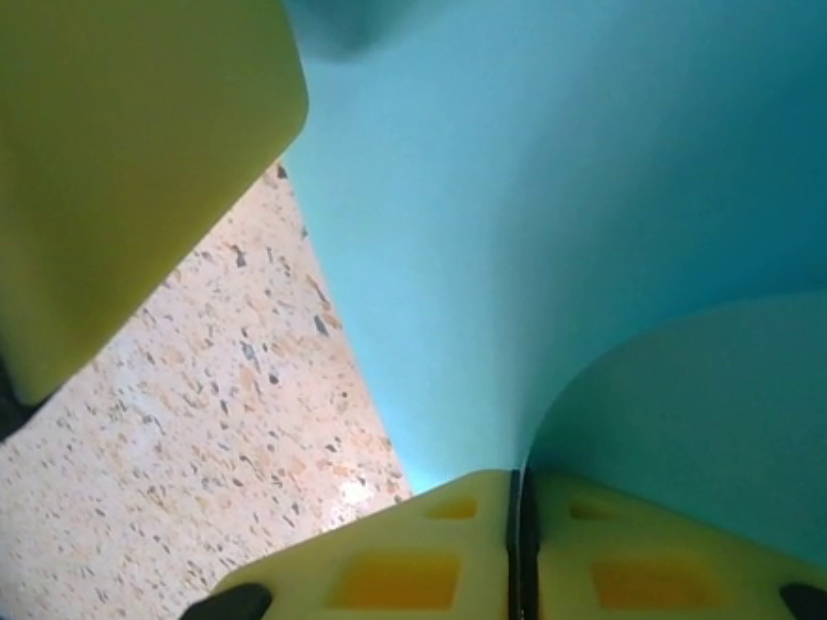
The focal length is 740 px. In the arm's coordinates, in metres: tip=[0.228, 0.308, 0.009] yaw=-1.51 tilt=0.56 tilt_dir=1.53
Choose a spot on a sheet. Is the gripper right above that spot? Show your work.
Sheet: pixel (697, 57)
Going straight down, the gripper lands at: (533, 494)
Offset right in the image ≈ 0.017 m
Offset up in the image ≈ 0.057 m
Image right, in the arm's axes = (cos(yaw), sin(yaw)) = (cos(-1.51), sin(-1.51)) = (0.061, -0.998)
Image up, in the arm's axes = (-sin(yaw), cos(yaw)) = (0.998, 0.061)
Move = offset right × image right + offset up × image up = 0.017 × (0.061, -0.998) + 0.057 × (0.998, 0.061) = (0.058, -0.013) m
New position = tip + move = (0.228, 0.308) + (0.058, -0.013) = (0.286, 0.295) m
Distance to move = √(0.058² + (-0.013)²) = 0.059 m
Lined up (within 0.02 m)? 0.059 ≥ 0.02, so no
